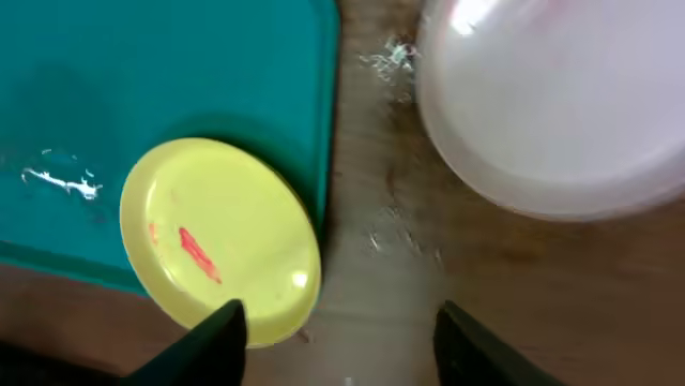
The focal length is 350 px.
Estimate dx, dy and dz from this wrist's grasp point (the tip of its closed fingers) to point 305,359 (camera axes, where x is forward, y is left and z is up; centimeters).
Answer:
(25.7, 3.4, -13.6)

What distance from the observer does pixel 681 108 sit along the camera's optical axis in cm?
20.1

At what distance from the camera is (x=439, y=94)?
231 mm

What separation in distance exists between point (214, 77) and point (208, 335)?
0.228 m

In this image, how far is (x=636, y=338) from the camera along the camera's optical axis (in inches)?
10.39

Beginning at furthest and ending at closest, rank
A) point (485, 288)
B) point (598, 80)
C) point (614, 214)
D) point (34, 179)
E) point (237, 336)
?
1. point (34, 179)
2. point (485, 288)
3. point (614, 214)
4. point (598, 80)
5. point (237, 336)

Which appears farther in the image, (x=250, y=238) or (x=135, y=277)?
(x=135, y=277)

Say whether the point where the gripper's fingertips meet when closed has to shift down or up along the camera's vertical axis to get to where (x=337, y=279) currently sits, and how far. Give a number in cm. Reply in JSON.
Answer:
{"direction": "down", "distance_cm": 4.2}

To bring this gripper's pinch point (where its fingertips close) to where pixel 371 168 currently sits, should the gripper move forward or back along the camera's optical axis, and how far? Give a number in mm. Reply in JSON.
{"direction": "forward", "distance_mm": 165}

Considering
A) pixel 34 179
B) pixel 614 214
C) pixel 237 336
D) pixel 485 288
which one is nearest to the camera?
pixel 237 336

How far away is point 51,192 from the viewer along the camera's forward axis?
1.107 feet

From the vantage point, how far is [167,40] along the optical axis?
0.254 meters

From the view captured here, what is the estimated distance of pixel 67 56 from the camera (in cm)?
27.7

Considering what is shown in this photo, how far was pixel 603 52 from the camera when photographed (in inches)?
7.83

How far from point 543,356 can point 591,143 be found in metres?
0.183

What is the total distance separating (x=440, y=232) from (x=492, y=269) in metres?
0.051

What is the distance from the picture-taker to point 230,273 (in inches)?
12.78

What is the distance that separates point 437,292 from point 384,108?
0.156 metres

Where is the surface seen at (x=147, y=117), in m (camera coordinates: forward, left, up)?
(0.282, 0.157, 0.061)

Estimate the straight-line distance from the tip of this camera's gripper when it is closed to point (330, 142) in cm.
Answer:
17.6

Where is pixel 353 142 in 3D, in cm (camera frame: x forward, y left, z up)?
(25.5, -1.0, 3.6)

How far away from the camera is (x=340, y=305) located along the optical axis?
1.034ft

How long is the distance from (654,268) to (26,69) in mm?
511

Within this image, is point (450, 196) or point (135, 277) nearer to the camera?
point (450, 196)

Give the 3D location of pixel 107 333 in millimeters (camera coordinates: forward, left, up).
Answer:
(410, 277, -170)

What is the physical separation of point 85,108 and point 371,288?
0.948ft

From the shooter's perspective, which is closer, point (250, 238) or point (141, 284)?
point (250, 238)
